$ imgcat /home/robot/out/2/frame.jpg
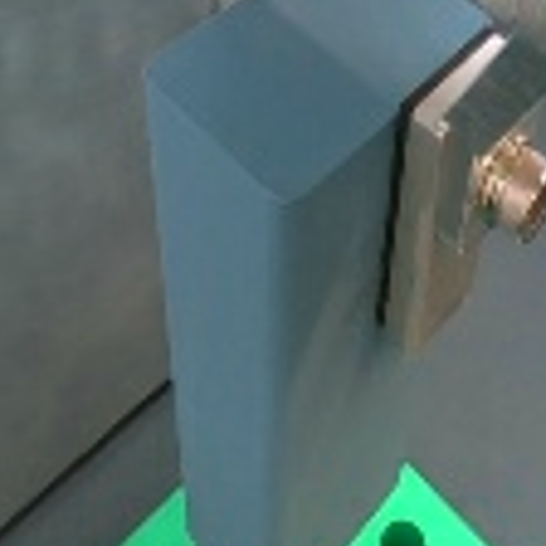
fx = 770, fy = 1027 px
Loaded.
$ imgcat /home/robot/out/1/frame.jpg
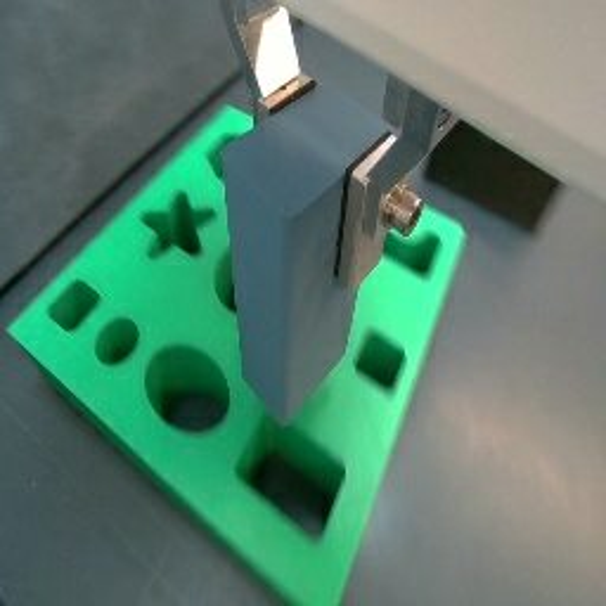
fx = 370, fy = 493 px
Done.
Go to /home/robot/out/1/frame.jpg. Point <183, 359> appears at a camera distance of 23.8cm.
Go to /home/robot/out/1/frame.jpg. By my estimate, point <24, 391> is 26.6cm from the camera.
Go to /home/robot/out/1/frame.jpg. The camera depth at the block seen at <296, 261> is 11.6cm.
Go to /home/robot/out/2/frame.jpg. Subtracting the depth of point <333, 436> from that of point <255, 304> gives -2.9cm.
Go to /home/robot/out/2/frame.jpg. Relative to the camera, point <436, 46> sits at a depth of 12.5cm.
